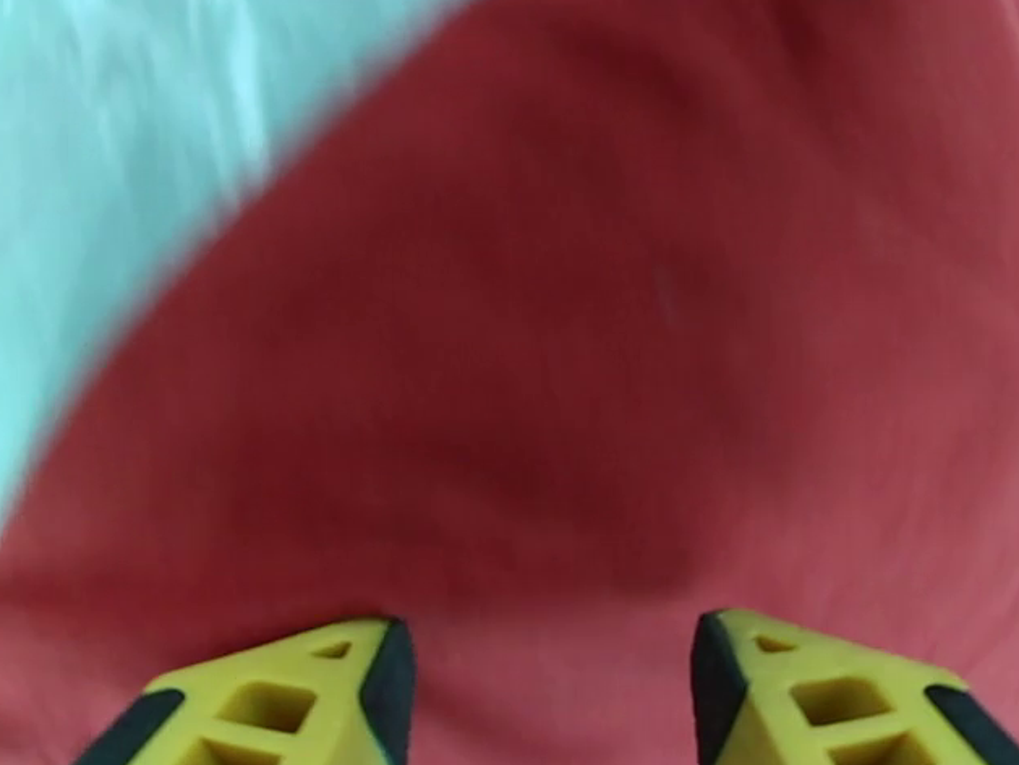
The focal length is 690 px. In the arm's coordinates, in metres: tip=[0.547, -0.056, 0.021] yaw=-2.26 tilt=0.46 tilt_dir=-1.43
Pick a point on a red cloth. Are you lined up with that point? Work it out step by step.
Red cloth: at (655, 282)
Where the gripper would land: (547, 600)
Gap right in the picture ≈ 0.016 m
Gap up in the picture ≈ 0.050 m
Picture right, in the arm's axes = (cos(yaw), sin(yaw)) = (cos(-2.26), sin(-2.26)) = (-0.636, -0.772)
Picture up, in the arm's axes = (-sin(yaw), cos(yaw)) = (0.772, -0.636)
Move = gap right × picture right + gap up × picture up = 0.016 × (-0.636, -0.772) + 0.050 × (0.772, -0.636) = (0.028, -0.044) m
Goal = tip + move = (0.547, -0.056) + (0.028, -0.044) = (0.575, -0.100) m
Distance to move = √(0.028² + (-0.044)²) = 0.052 m
Lined up (within 0.02 m)? 0.052 ≥ 0.02, so no
